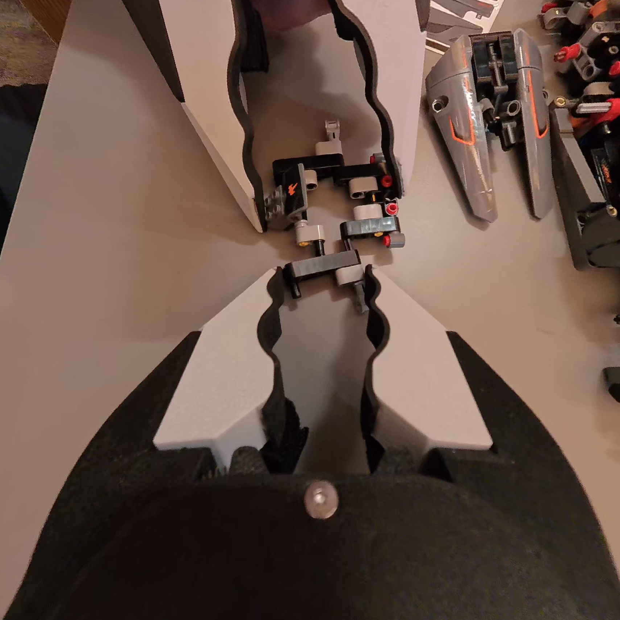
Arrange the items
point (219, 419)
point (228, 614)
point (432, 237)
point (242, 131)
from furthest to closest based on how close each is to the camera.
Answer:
point (432, 237) > point (242, 131) > point (219, 419) > point (228, 614)

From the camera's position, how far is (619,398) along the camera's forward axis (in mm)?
134

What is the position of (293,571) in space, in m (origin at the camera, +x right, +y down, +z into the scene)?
(-0.002, 0.037, 0.044)

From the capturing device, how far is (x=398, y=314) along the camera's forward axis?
98 mm

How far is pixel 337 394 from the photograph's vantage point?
0.15m

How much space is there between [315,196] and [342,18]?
0.08 m

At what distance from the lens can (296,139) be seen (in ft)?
0.57

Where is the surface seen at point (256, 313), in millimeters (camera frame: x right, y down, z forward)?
(-18, 1, 100)

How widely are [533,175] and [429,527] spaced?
0.621ft

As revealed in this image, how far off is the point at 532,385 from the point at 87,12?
14.12 inches

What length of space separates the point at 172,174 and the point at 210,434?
16.3 centimetres

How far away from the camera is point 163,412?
7.0cm

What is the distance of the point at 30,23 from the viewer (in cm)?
115.0

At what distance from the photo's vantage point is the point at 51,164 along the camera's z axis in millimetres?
177

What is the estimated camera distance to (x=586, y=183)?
14.4 cm

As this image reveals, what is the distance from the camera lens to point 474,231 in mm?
159

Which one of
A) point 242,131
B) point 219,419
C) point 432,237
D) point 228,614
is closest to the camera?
point 228,614

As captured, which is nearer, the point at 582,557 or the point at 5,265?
the point at 582,557

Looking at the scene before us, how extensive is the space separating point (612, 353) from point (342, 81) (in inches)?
8.67

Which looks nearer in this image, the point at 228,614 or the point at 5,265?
the point at 228,614

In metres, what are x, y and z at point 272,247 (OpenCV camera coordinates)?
(-0.020, -0.036, 0.163)

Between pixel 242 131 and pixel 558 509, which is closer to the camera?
pixel 558 509

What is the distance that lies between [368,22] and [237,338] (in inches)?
4.83
